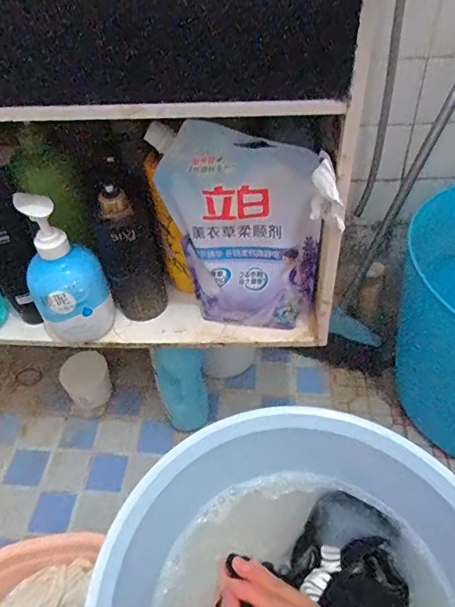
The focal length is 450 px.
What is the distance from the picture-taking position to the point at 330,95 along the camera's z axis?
13.77 inches

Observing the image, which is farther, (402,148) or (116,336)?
(402,148)

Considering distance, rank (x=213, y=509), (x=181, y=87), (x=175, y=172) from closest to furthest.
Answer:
(x=181, y=87) → (x=175, y=172) → (x=213, y=509)

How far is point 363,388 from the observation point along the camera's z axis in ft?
3.034

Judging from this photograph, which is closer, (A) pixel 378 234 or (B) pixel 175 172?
(B) pixel 175 172

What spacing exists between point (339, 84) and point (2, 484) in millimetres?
826

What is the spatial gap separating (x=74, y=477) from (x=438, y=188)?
34.16 inches

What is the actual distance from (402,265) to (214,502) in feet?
2.112

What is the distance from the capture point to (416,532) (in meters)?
0.507

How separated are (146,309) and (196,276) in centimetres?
8.9

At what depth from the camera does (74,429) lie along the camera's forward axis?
0.871 m

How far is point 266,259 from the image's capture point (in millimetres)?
516

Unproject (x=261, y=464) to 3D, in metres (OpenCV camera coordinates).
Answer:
(0.045, 0.209, 0.586)

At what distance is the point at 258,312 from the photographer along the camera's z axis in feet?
1.839

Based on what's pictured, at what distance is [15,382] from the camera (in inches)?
36.90

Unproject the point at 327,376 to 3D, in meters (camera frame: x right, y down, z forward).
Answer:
(0.208, 0.153, 0.945)

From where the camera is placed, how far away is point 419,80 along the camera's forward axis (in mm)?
752

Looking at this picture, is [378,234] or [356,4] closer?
[356,4]

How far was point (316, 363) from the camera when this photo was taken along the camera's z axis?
0.965 metres

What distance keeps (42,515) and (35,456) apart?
114 millimetres

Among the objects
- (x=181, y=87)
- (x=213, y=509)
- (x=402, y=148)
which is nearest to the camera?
(x=181, y=87)

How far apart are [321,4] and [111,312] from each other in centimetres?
42.4

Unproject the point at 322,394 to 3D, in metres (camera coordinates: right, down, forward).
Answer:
(0.195, 0.188, 0.926)
